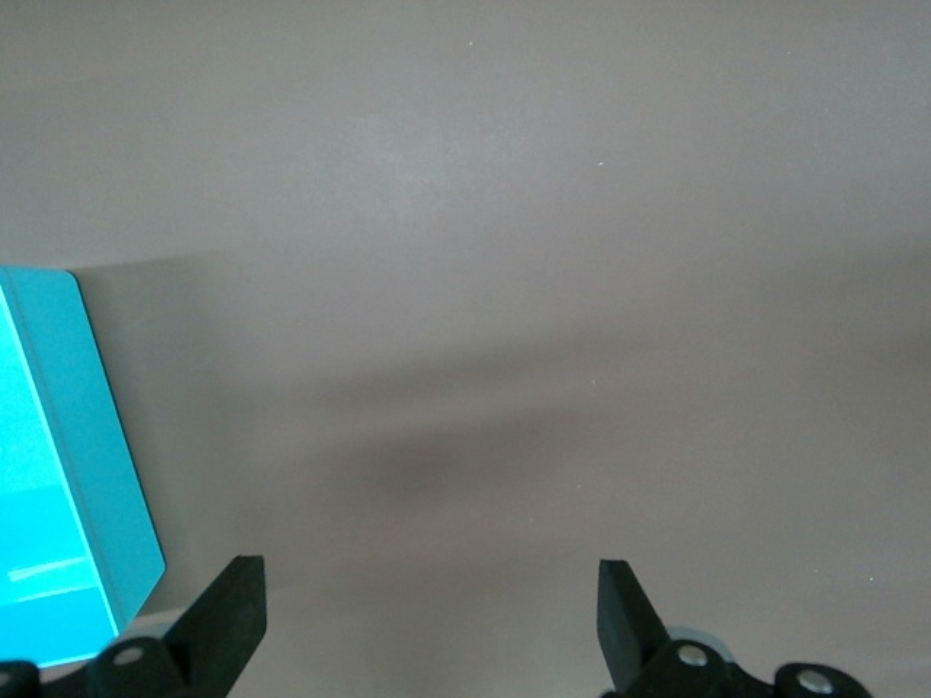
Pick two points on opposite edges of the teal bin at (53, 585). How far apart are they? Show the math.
Real size ≈ 30.2 cm
Opposite edges: (82, 300), (82, 658)
Size in the image = 658 − 300 = 358 px
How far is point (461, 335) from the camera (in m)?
0.53
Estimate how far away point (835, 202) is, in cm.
51.9
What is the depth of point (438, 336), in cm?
52.4
